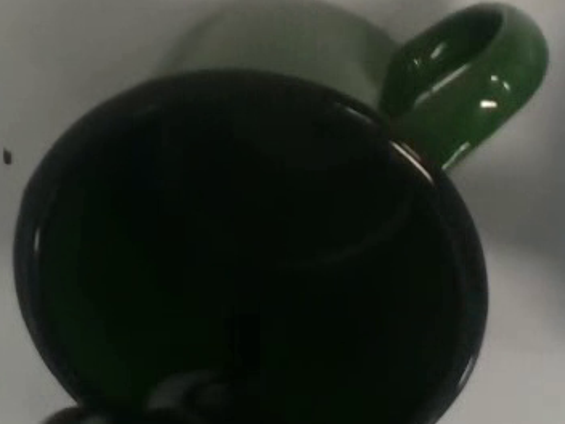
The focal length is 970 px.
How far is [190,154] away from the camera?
21.9 cm

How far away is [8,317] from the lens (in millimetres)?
280

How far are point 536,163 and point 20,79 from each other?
13.0 centimetres

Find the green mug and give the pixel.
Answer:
(243, 259)

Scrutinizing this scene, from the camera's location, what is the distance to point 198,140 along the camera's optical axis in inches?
8.58

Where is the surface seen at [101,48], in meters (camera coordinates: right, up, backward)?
(-0.044, 0.040, -0.237)

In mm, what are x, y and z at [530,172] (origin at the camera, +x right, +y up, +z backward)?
(60, 10, -239)

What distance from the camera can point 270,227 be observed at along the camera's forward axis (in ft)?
0.731

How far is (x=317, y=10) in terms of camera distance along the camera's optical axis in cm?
22.4

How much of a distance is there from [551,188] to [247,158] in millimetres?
77

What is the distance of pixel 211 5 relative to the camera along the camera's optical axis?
22.8 centimetres

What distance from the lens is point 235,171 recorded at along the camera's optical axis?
22.0cm

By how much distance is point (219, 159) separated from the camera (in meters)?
0.219
